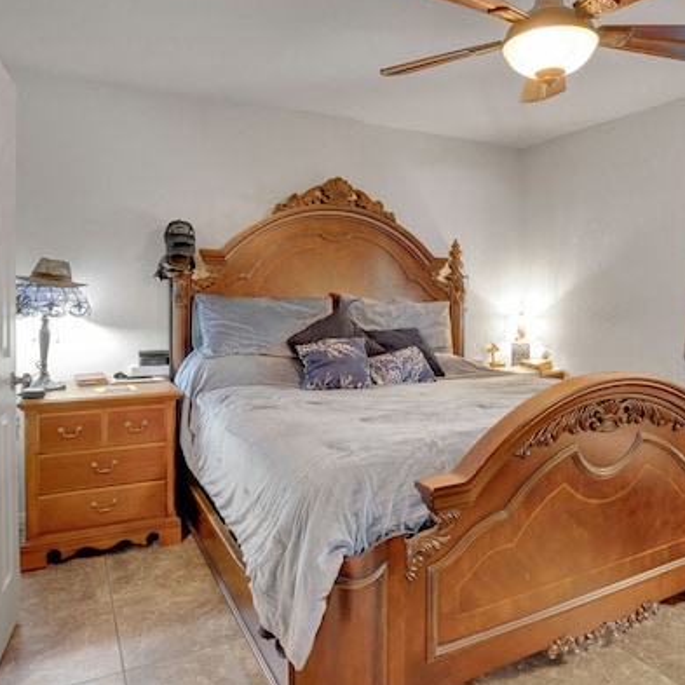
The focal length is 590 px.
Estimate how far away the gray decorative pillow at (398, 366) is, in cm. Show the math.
Edges: (369, 372), (430, 365)
Real span ≈ 34.9 cm
Span in pixels = √((430 - 369)² + (372 - 365)²) = 61 px
Distance = focal length · real span / span in pixels = 590 · 34.9 / 61 = 337.6 cm
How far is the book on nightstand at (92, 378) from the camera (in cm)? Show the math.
Edges: (75, 381), (109, 378)
Real span ≈ 19.0 cm
Span in pixels = √((109 - 75)² + (381 - 378)²) = 34 px
Distance = focal length · real span / span in pixels = 590 · 19.0 / 34 = 329.7 cm
